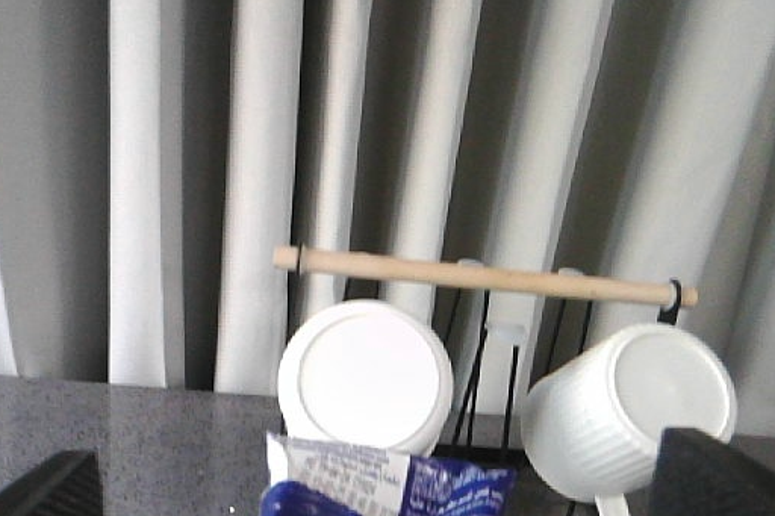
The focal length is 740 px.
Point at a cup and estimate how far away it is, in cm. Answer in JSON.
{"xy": [597, 415], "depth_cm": 36.9}
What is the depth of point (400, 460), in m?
0.193
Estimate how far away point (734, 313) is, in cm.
61.0
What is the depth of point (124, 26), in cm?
48.6
